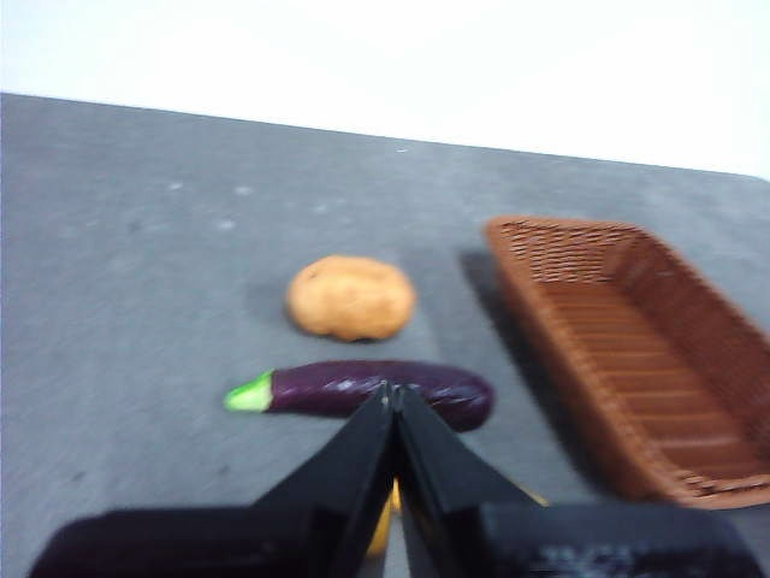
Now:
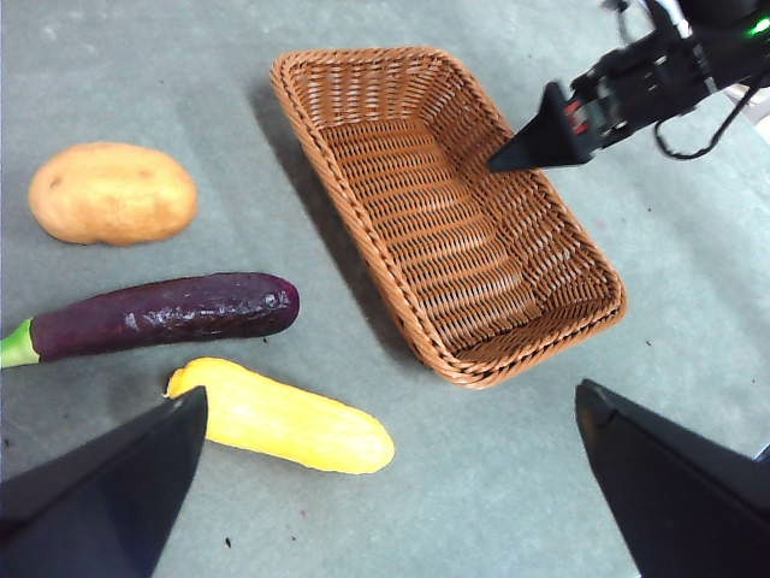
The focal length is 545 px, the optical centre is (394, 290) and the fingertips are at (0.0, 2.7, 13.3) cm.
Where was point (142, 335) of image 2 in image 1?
[355, 398]
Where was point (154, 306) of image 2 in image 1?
[368, 375]
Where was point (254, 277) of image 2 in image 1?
[454, 372]
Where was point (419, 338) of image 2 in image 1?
[628, 443]
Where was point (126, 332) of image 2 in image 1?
[342, 393]
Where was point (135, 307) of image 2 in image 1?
[353, 373]
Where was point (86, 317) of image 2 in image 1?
[312, 375]
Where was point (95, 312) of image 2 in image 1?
[320, 373]
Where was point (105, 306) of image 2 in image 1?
[329, 369]
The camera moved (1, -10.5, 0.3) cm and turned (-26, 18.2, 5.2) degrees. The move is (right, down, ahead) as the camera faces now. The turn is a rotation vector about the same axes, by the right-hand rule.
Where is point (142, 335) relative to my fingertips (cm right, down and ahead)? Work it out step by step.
Same point in image 1: (355, 398)
Lens distortion: small
Without the rotation = (355, 398) rotated by (26, -18.2, -5.2) degrees = (165, 155)
Disparity in y = 155 − 335 = -180 px
Pixels from centre = 155 − 290 = -135 px
Depth = (focal length × move down − pixels from centre × move ahead) ÷ disparity = (545 × (-10.5) − (-135) × 0.3) ÷ (-180) = (-5722.5 − (-40.5)) ÷ (-180) = -5682 ÷ (-180) = 31.6 cm
Right of the camera = (x − centre x) × depth ÷ focal length = (142 − 394) × 31.6 ÷ 545 = -14.6 cm
Down from the camera = (y − centre y) × depth ÷ focal length = (335 − 290) × 31.6 ÷ 545 = 2.6 cm
From the fingertips = (right, down, depth) − fingertips = (-14.6, 2.6, 31.6) − (0.0, 2.7, 13.3) = (-14.6, -0.1, 18.3) cm
Between the fingers? no
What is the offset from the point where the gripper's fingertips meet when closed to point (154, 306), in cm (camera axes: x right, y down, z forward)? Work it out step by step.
Same point in image 1: (368, 375)
Lens distortion: small
Without the rotation = (368, 375) rotated by (26, -18.2, -5.2) degrees = (175, 128)
Disparity in y = 128 − 306 = -178 px
Pixels from centre = 128 − 290 = -162 px
Depth = (focal length × move down − pixels from centre × move ahead) ÷ disparity = (545 × (-10.5) − (-162) × 0.3) ÷ (-178) = (-5722.5 − (-48.6)) ÷ (-178) = -5673.9 ÷ (-178) = 31.9 cm
Right of the camera ≈ -13.9 cm
Down from the camera ≈ 1.0 cm
From the fingertips = (right, down, depth) − fingertips = (-13.9, 1.0, 31.9) − (0.0, 2.7, 13.3) = (-13.9, -1.7, 18.6) cm
Between the fingers? no
